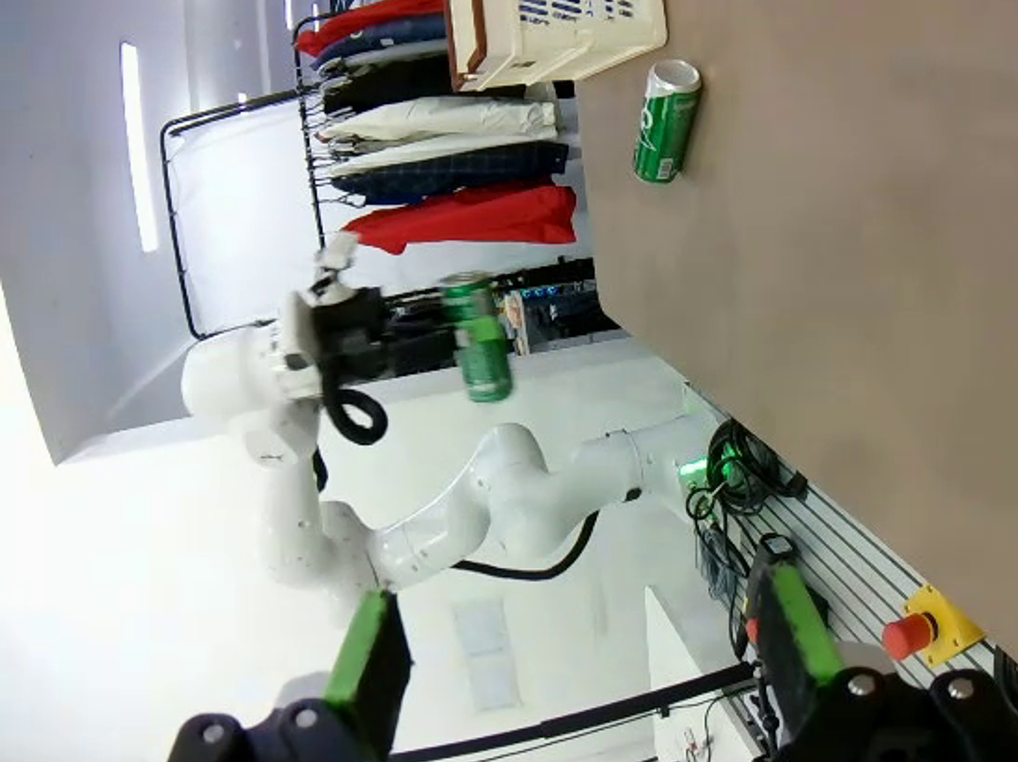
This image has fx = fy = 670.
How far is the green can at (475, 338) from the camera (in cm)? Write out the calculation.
True size: about 4.7 cm
Opposite edges: (457, 343), (504, 331)
Size in the image = sqrt((504 - 457)^2 + (343 - 331)^2) = 49 px
Distance from the camera = focal length * true size / size in the image = 670 * 4.7 / 49 = 64.3 cm
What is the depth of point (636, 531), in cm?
248.4
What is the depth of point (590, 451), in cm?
105.6
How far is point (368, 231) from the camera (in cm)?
196.7
